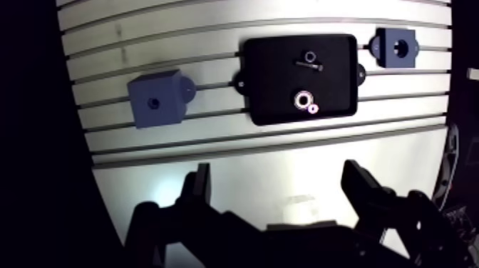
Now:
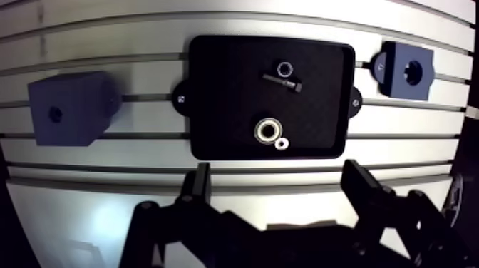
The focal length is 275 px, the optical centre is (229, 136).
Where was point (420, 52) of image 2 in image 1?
[405, 33]
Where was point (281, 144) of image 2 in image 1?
[313, 109]
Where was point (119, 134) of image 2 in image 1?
[196, 114]
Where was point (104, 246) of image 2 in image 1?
hidden
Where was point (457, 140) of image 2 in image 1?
[447, 96]
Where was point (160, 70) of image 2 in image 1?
[222, 65]
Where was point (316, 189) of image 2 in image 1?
[341, 141]
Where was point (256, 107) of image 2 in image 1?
[293, 84]
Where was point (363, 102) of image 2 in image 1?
[367, 74]
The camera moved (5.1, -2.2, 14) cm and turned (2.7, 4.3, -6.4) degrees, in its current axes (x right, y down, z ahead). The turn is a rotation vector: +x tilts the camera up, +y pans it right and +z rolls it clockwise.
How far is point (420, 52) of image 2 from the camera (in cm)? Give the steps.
Match in image 1: (405, 33)
Lens distortion: too large to triangulate
Depth ≈ 29.2 cm
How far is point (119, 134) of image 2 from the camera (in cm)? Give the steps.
Match in image 1: (196, 114)
Lens distortion: too large to triangulate
Depth ≈ 34.4 cm
